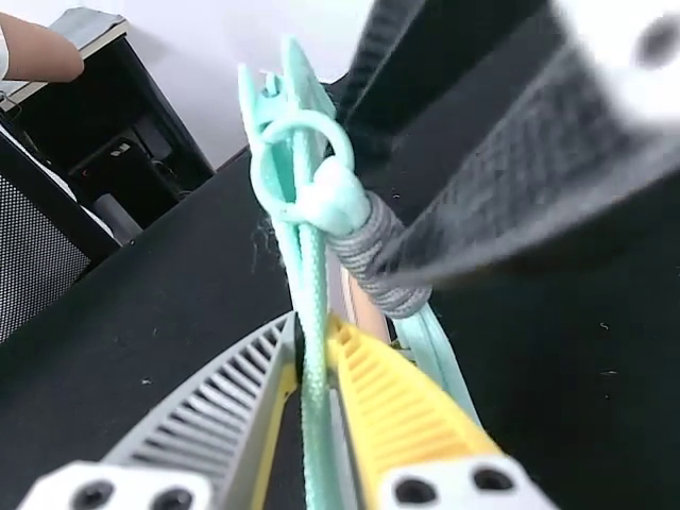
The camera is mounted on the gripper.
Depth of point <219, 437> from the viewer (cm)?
8.5cm.
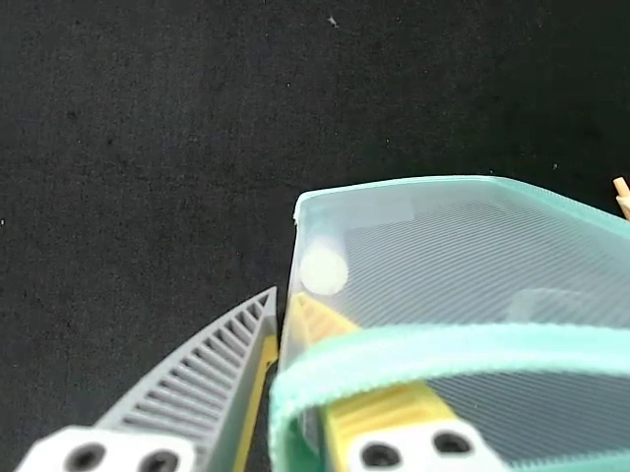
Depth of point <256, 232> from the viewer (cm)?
25.1cm.
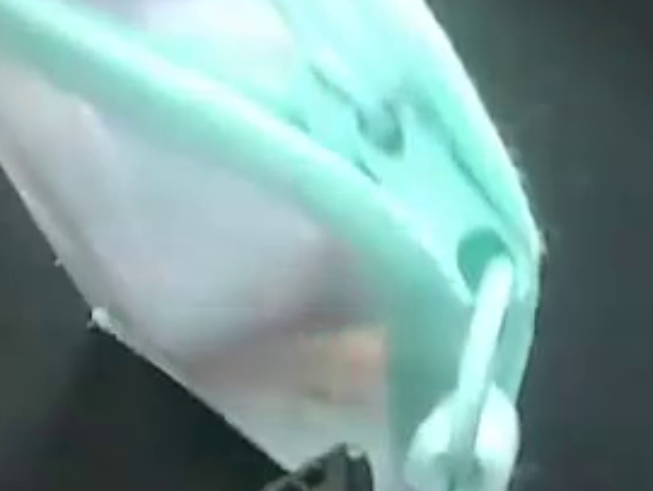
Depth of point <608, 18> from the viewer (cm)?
46.7cm.
